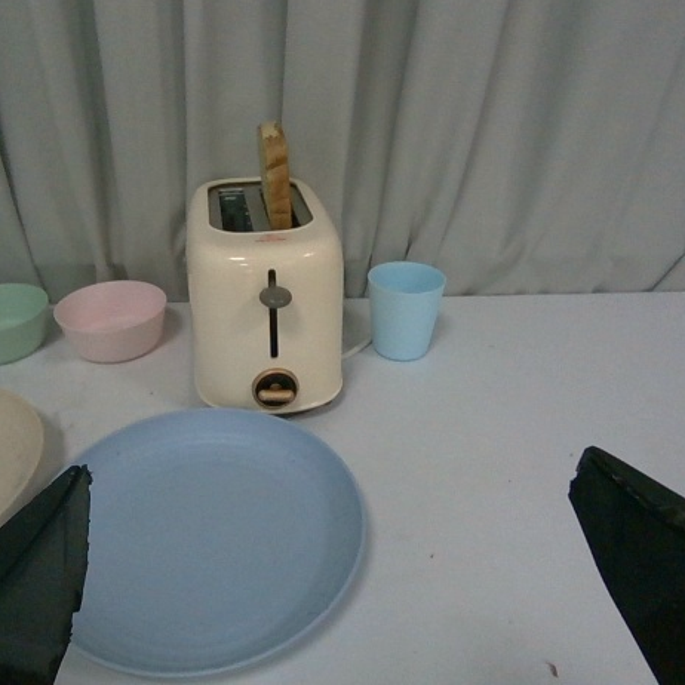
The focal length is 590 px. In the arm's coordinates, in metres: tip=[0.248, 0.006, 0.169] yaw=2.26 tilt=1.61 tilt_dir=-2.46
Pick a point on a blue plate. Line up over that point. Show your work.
Blue plate: pixel (208, 537)
Spot straight below the gripper: below the picture
Gap right in the picture ≈ -0.052 m
Gap up in the picture ≈ 0.227 m
Picture right, in the arm's axes = (cos(yaw), sin(yaw)) = (cos(2.26), sin(2.26)) = (-0.636, 0.772)
Picture up, in the arm's axes = (-sin(yaw), cos(yaw)) = (-0.772, -0.636)
Move = gap right * picture right + gap up * picture up = -0.052 * (-0.636, 0.772) + 0.227 * (-0.772, -0.636) = (-0.142, -0.185) m
Goal = tip + move = (0.248, 0.006) + (-0.142, -0.185) = (0.106, -0.179) m
Distance to move = sqrt((-0.142)^2 + (-0.185)^2) = 0.233 m
Already lined up (within 0.02 m)? 0.233 >= 0.02, so no
